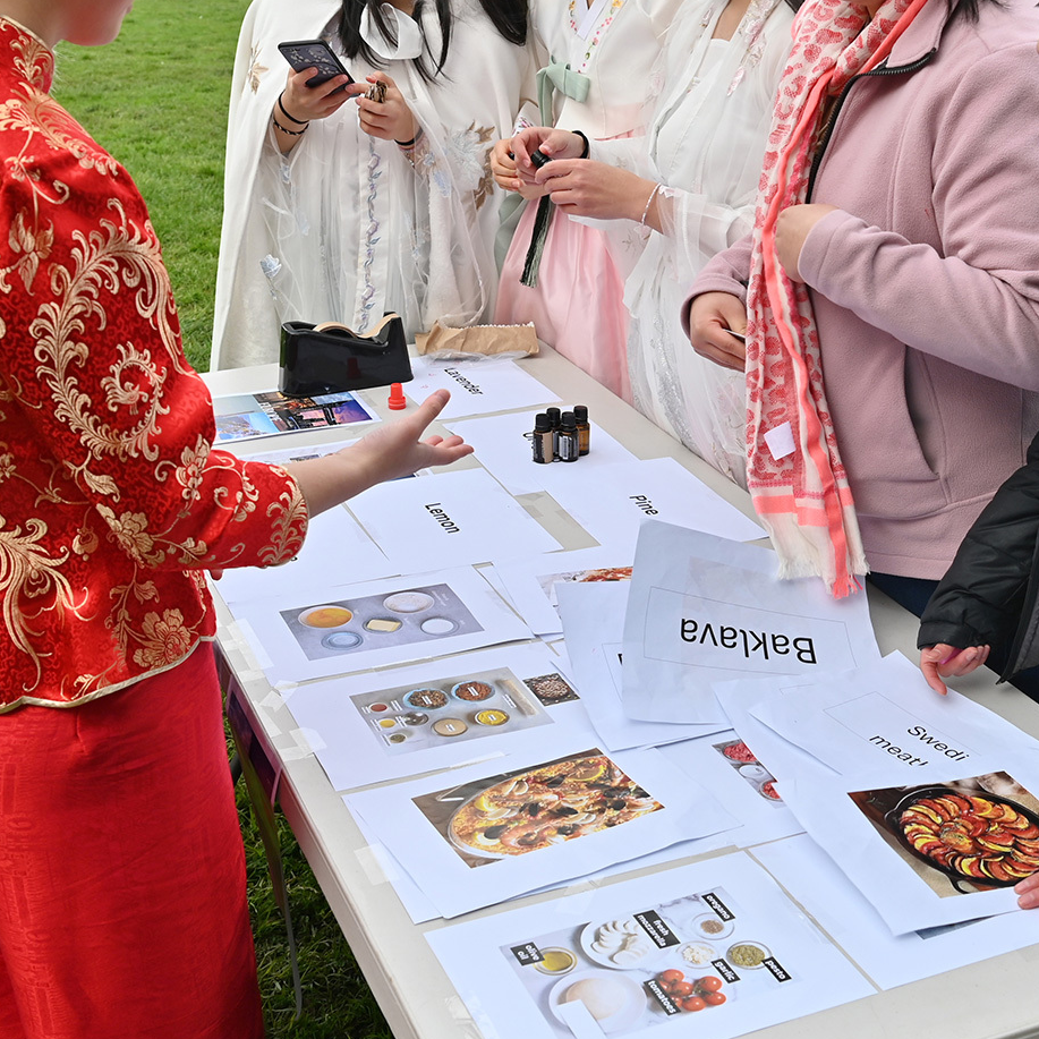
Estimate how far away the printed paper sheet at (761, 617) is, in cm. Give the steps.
Endpoints: (623, 646), (877, 646)
Physical span ≈ 31.0 cm
Apparent span = 877 − 623 = 254 px
Focal length ≈ 1460 px
Depth = focal length × physical span / apparent span = 1460 × 31.0 / 254 = 178.2 cm
